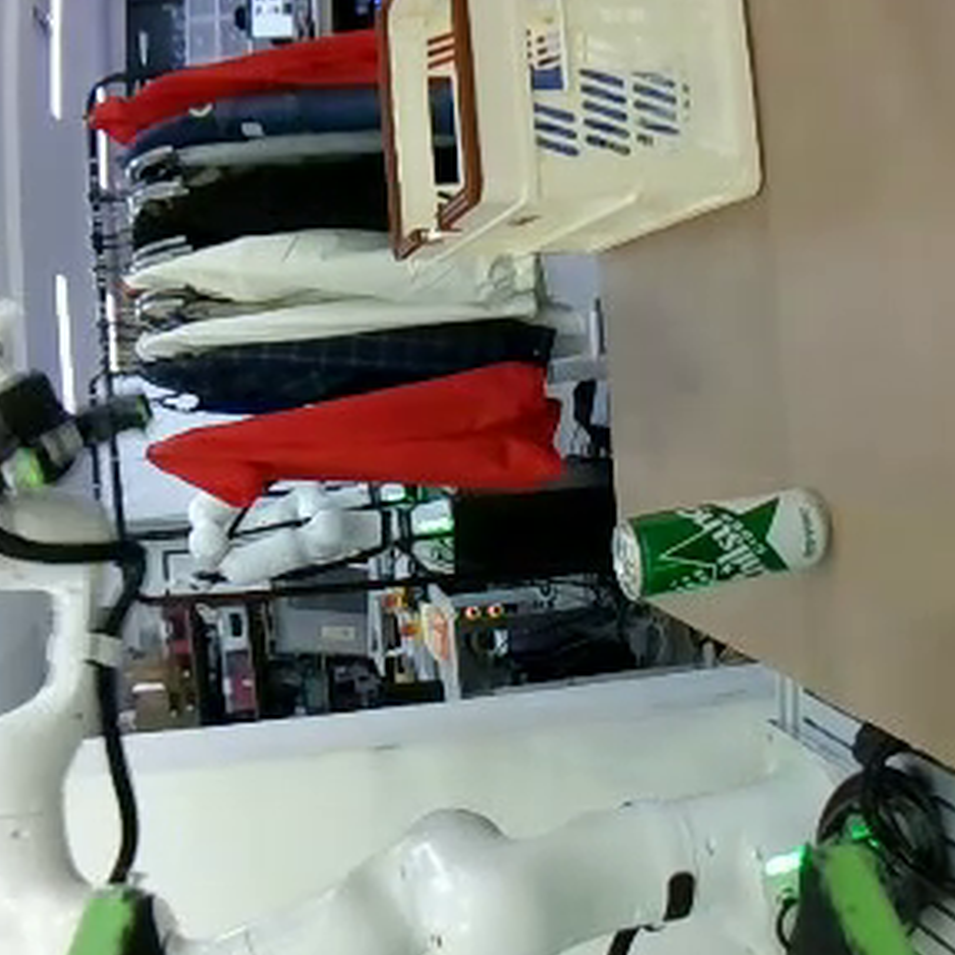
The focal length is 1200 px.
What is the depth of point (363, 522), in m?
3.251
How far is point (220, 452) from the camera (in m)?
2.053
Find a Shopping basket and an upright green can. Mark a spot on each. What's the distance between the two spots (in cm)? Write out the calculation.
Shopping basket: pixel (575, 54), depth ≈ 74.6 cm
Upright green can: pixel (714, 545), depth ≈ 73.1 cm
Gap in the image plane ≈ 33.3 cm
Depth gap = 74.6 - 73.1 = 1.5 cm
Distance = sqrt(gap in the image plane^2 + depth gap^2) = sqrt(33.3^2 + 1.5^2) = 33.3 cm
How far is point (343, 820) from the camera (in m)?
2.024
